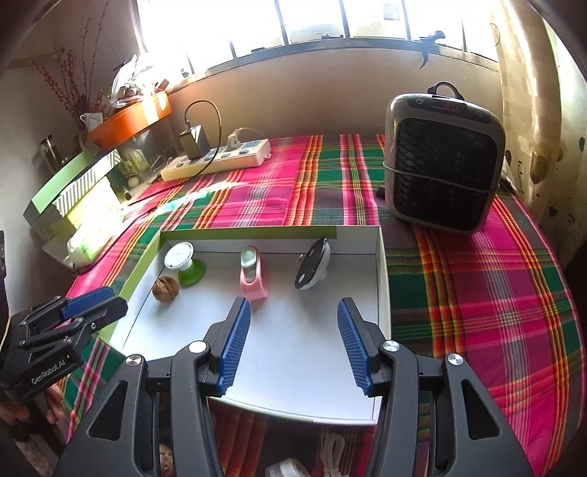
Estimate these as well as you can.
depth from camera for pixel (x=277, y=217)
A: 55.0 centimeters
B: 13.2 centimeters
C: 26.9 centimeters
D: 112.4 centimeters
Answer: C
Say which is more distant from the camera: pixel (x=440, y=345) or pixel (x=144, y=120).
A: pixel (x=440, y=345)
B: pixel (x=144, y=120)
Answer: B
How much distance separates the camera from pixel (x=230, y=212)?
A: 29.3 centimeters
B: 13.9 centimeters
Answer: A
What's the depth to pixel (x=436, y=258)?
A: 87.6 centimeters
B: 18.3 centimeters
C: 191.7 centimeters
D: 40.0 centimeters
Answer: B
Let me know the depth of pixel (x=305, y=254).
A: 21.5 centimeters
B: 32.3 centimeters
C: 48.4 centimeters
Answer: A
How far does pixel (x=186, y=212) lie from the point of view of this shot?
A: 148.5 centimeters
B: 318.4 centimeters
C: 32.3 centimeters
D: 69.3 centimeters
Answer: C
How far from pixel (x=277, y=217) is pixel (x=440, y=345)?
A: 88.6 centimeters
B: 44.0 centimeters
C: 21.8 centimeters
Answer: C
